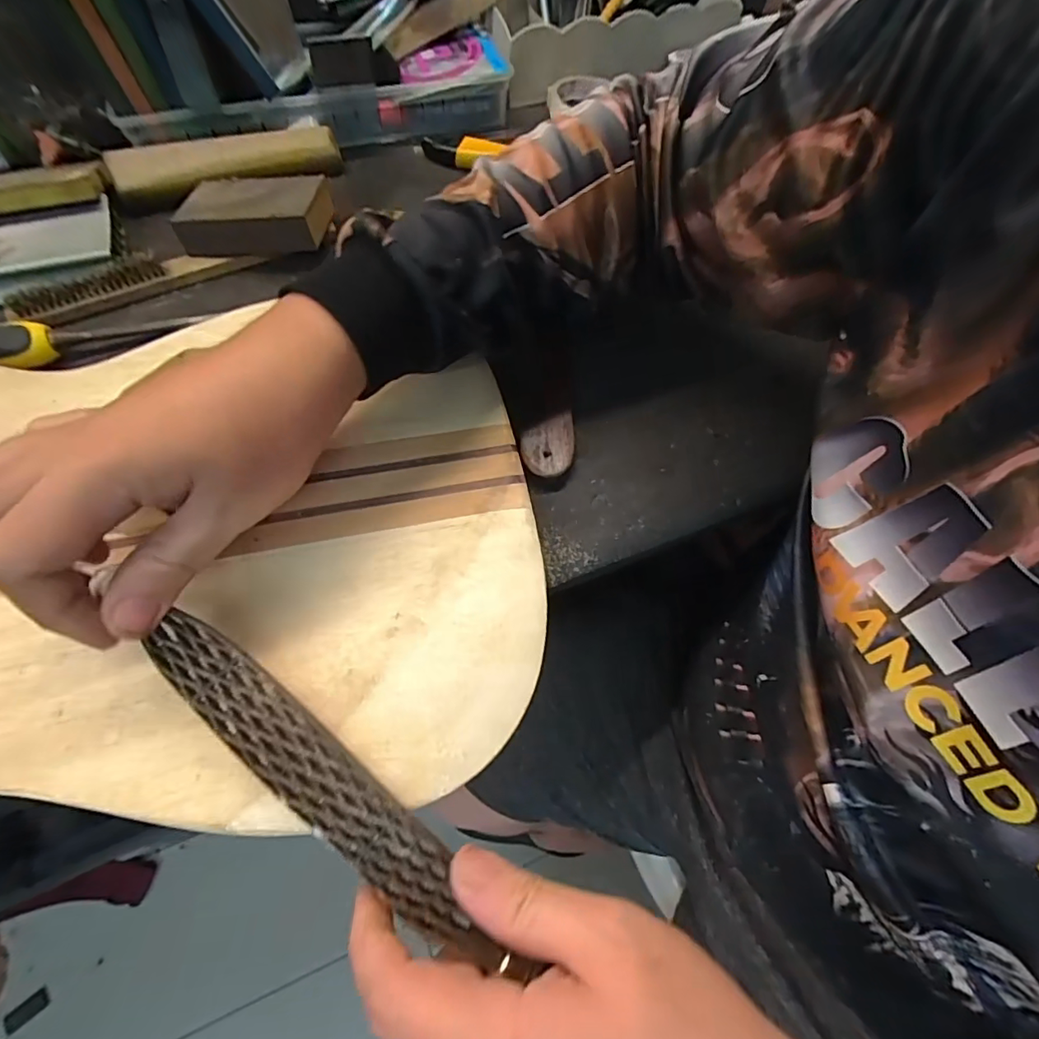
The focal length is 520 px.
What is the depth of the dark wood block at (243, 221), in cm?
39.5
